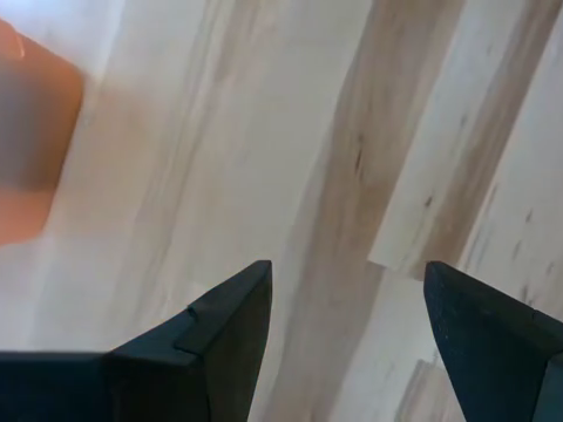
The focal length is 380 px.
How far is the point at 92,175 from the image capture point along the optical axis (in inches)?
9.27

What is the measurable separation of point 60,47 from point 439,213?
0.236 meters

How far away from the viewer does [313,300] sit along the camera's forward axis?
0.208 meters

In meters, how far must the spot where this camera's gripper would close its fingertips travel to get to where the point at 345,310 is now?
0.103

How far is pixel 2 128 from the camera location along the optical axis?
0.626 ft

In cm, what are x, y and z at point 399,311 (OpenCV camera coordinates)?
(6.3, 5.4, 19.7)

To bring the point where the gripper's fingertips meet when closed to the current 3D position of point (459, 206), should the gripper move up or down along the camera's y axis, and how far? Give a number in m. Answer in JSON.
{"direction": "up", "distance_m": 0.022}

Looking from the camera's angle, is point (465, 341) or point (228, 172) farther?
point (228, 172)

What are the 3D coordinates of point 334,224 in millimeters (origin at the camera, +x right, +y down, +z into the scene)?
(29, 7, 202)

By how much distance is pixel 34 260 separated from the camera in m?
0.249

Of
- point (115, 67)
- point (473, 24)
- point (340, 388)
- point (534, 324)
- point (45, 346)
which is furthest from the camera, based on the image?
point (45, 346)

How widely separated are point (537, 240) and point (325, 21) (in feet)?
0.513

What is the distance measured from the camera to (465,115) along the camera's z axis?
0.182m

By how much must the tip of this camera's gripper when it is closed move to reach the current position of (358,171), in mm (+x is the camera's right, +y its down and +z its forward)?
(19, -41, 90)

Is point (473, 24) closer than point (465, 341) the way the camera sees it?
No

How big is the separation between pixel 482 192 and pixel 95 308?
0.232m

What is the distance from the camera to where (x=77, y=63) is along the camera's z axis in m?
0.233

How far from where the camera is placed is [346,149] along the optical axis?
0.651 ft

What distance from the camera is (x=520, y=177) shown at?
178 mm

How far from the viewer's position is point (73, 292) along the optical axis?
9.62 inches

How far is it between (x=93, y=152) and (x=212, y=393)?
0.210 meters

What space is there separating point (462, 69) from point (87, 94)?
209 millimetres

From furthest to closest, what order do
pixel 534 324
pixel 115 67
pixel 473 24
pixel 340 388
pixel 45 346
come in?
pixel 45 346 > pixel 115 67 > pixel 340 388 > pixel 473 24 > pixel 534 324

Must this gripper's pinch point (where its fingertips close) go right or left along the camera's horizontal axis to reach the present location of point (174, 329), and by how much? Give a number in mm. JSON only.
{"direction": "left", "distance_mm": 40}

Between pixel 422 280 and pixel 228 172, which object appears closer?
pixel 422 280

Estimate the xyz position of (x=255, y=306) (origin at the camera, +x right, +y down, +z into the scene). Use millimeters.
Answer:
(-6, 21, 83)

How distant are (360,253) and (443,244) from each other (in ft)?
0.142
